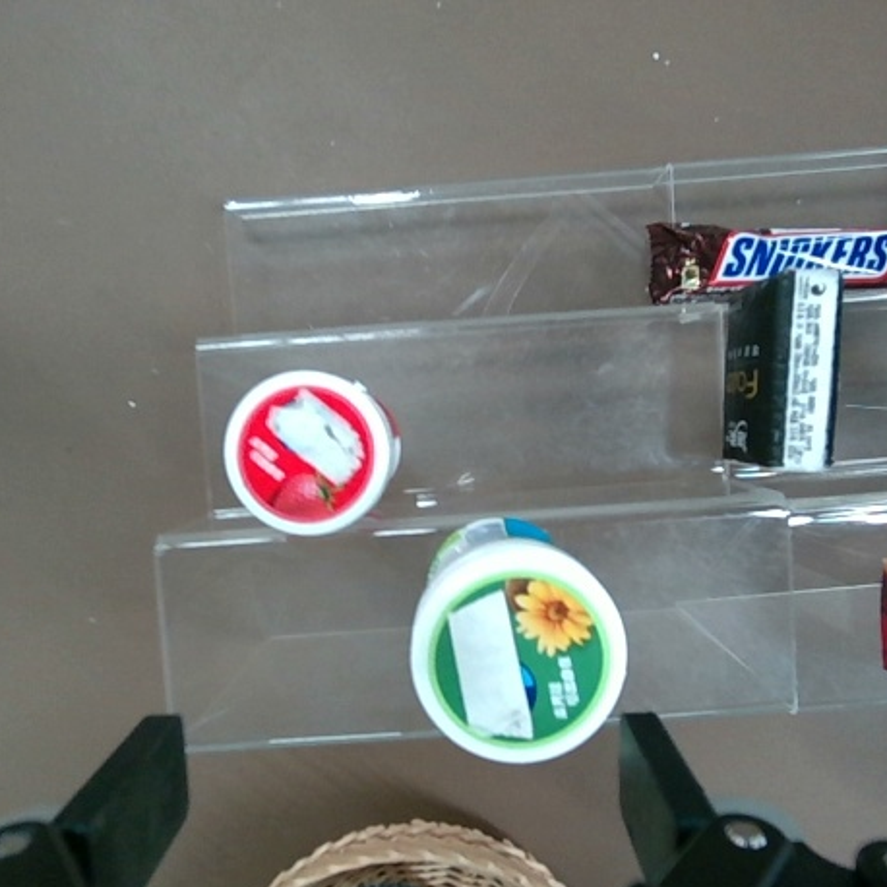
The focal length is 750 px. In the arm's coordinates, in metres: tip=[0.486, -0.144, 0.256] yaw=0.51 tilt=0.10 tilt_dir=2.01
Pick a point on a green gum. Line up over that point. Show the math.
Green gum: at (521, 649)
Going straight down, the gripper lands at: (413, 677)
Error right in the picture ≈ 0.028 m
Error up in the picture ≈ 0.006 m
Picture right, in the arm's axes = (cos(yaw), sin(yaw)) = (cos(0.51), sin(0.51)) = (0.873, 0.488)
Picture up, in the arm's axes = (-sin(yaw), cos(yaw)) = (-0.488, 0.873)
Move = error right · picture right + error up · picture up = 0.028 · (0.873, 0.488) + 0.006 · (-0.488, 0.873) = (0.022, 0.019) m
Goal = tip + move = (0.486, -0.144) + (0.022, 0.019) = (0.508, -0.125) m
Distance to move = √(0.022² + 0.019²) = 0.029 m
Already lined up (within 0.02 m)? 0.029 ≥ 0.02, so no
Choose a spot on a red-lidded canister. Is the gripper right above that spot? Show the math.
Red-lidded canister: at (310, 446)
Going straight down, the gripper lands at: (413, 677)
Error right in the picture ≈ -0.035 m
Error up in the picture ≈ 0.058 m
Picture right, in the arm's axes = (cos(yaw), sin(yaw)) = (cos(0.51), sin(0.51)) = (0.873, 0.488)
Picture up, in the arm's axes = (-sin(yaw), cos(yaw)) = (-0.488, 0.873)
Move = error right · picture right + error up · picture up = -0.035 · (0.873, 0.488) + 0.058 · (-0.488, 0.873) = (-0.059, 0.034) m
Goal = tip + move = (0.486, -0.144) + (-0.059, 0.034) = (0.427, -0.110) m
Distance to move = √((-0.059)² + 0.034²) = 0.068 m
Lined up (within 0.02 m)? 0.068 ≥ 0.02, so no
